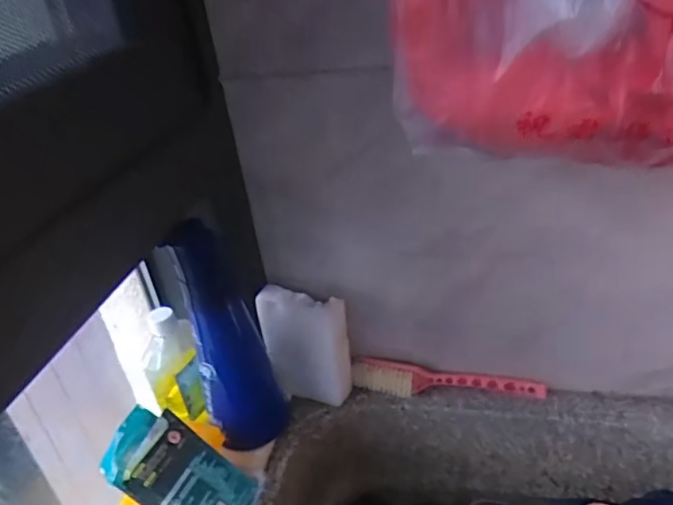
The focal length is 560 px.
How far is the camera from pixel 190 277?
0.52 m

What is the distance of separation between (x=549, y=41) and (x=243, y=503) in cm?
45.8

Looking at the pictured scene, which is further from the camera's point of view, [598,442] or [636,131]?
[598,442]

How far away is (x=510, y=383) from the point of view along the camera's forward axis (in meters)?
0.64

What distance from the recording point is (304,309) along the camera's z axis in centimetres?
60.0

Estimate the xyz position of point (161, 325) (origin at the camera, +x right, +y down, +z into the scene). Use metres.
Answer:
(-0.184, 0.076, 0.590)

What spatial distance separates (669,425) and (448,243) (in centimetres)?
30.1

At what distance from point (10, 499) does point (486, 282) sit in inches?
20.41

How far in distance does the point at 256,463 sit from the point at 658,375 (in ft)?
1.42

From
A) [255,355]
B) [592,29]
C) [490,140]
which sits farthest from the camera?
[255,355]

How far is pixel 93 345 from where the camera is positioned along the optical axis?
2.504 ft

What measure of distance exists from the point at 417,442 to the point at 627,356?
0.26 m

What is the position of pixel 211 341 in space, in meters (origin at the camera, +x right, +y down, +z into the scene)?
(-0.123, 0.088, 0.553)

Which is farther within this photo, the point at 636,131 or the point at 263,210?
the point at 263,210

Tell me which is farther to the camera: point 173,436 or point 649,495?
point 649,495

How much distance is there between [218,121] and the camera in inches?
20.98

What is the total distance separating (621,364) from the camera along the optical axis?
60.4 centimetres

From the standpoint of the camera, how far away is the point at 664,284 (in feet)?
1.75

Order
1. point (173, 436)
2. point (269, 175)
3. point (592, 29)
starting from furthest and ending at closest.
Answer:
1. point (269, 175)
2. point (173, 436)
3. point (592, 29)

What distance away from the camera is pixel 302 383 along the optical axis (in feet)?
2.12

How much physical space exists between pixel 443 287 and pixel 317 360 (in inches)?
6.35

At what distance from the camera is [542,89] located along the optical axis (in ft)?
0.97

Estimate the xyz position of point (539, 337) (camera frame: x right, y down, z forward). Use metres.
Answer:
(0.218, 0.092, 0.606)
